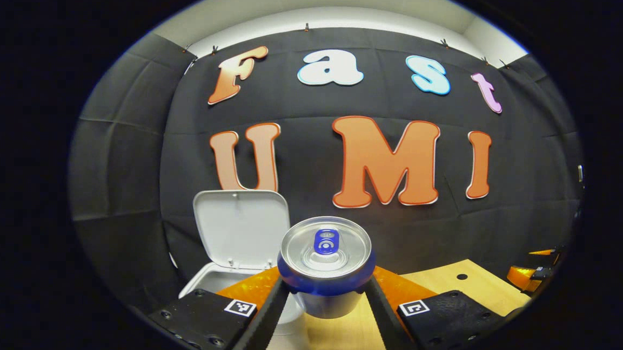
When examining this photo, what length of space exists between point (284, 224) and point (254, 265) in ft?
0.511

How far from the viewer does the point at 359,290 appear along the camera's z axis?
0.087 metres

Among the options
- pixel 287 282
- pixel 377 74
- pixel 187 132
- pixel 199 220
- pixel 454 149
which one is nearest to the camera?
pixel 287 282

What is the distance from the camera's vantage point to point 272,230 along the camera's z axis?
35.3 centimetres

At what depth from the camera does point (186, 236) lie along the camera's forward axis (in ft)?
2.150

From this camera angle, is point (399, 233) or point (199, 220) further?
point (399, 233)

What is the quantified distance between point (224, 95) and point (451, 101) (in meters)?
0.983

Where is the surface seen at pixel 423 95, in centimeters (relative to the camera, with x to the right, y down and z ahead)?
(42.4, -35.7, 49.8)

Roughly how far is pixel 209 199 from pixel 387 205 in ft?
1.752

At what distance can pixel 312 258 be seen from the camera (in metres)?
0.093

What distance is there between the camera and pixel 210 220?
1.076 ft

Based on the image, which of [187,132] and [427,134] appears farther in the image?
[187,132]

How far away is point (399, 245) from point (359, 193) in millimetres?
297

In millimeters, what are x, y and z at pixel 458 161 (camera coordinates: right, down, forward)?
(537, -64, 466)

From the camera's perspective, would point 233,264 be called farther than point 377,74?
No

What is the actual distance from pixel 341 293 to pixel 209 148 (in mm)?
776

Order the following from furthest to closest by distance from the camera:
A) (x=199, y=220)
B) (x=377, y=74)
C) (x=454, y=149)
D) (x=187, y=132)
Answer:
(x=187, y=132) > (x=377, y=74) > (x=454, y=149) > (x=199, y=220)

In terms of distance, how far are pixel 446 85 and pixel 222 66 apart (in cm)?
110.0

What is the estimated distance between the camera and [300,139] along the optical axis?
58.0 cm

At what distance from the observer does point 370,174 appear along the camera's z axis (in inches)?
21.32

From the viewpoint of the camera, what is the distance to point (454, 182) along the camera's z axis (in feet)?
1.569

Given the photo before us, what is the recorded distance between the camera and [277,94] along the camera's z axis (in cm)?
61.0

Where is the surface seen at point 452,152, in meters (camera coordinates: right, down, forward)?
(0.507, -0.101, 0.469)
